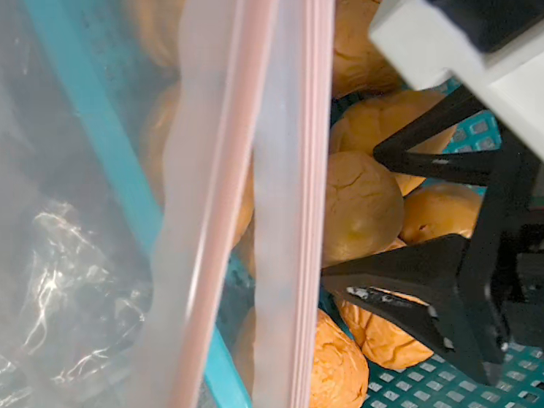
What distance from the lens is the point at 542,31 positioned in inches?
6.10

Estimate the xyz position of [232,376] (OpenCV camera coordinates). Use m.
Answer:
(-0.016, 0.065, 0.190)

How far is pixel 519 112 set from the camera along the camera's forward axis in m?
0.17

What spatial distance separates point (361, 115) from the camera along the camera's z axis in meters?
0.31

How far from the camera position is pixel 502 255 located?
189 mm

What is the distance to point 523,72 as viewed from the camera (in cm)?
16.6

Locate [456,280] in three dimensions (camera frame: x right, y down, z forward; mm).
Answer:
(64, 27, 192)

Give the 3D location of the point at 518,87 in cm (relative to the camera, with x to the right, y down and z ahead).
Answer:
(6.8, -3.0, 16.6)

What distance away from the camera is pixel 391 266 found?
22.4 cm

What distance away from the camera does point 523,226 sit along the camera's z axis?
0.616 ft

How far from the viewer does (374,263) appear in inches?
9.19

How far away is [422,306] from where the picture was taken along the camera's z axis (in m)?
0.23
